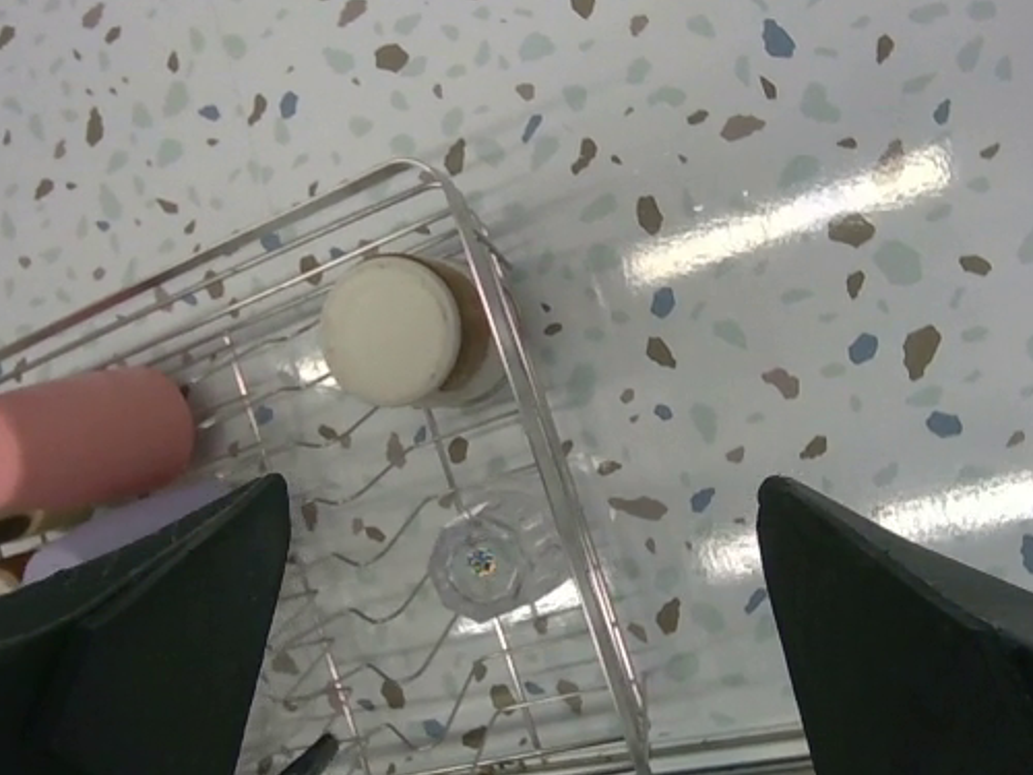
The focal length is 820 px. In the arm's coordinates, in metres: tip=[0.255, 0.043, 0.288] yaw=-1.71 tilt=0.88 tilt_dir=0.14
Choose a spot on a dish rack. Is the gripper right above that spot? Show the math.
Dish rack: at (467, 726)
Going straight down, the gripper lands at: (704, 412)
Error right in the image ≈ -0.136 m
Error up in the image ≈ -0.186 m
Image right, in the arm's axes = (cos(yaw), sin(yaw)) = (cos(-1.71), sin(-1.71)) = (-0.139, -0.990)
Image up, in the arm's axes = (-sin(yaw), cos(yaw)) = (0.990, -0.139)
Move = error right × image right + error up × image up = -0.136 × (-0.139, -0.990) + (-0.186) × (0.990, -0.139) = (-0.165, 0.160) m
Target = tip + move = (0.255, 0.043) + (-0.165, 0.160) = (0.090, 0.203) m
Length of the move = √((-0.165)² + 0.160²) = 0.230 m
Lined up (within 0.02 m)? 0.230 ≥ 0.02, so no
